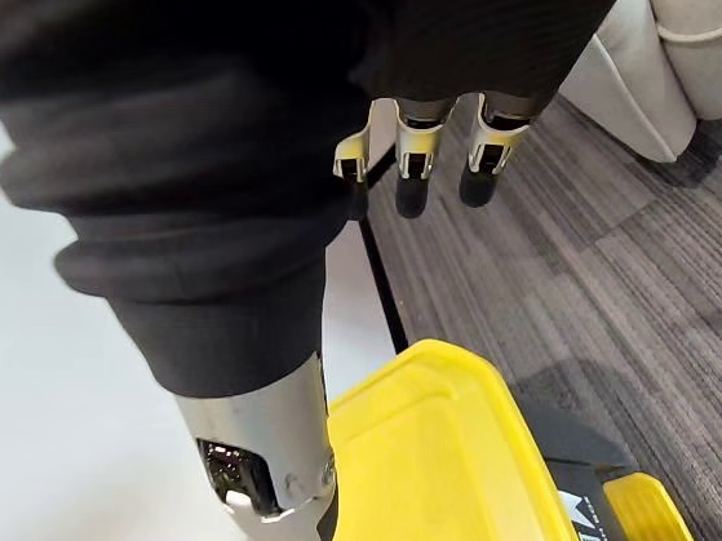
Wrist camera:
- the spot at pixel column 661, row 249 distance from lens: 61.3cm
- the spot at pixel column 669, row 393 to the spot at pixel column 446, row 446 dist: 45.4cm
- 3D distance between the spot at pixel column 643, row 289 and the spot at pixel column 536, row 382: 22.0cm
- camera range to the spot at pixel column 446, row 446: 27.3cm
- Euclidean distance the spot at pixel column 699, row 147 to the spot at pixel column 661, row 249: 17.2cm
